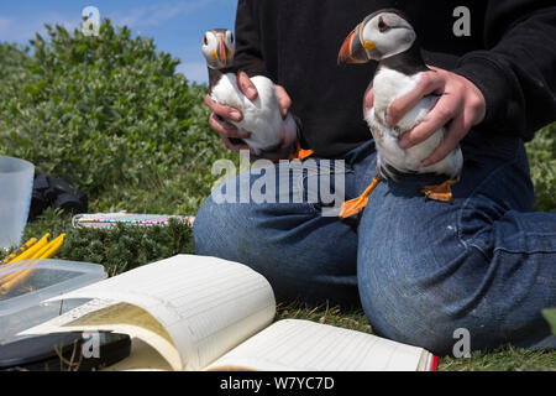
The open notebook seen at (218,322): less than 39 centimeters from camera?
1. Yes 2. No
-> 2.
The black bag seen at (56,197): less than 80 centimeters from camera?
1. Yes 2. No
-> 2.
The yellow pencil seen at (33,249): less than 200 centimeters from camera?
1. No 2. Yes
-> 2.
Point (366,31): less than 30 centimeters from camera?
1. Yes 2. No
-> 2.
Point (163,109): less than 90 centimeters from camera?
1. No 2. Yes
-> 1.
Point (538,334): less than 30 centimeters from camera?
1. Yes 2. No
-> 2.
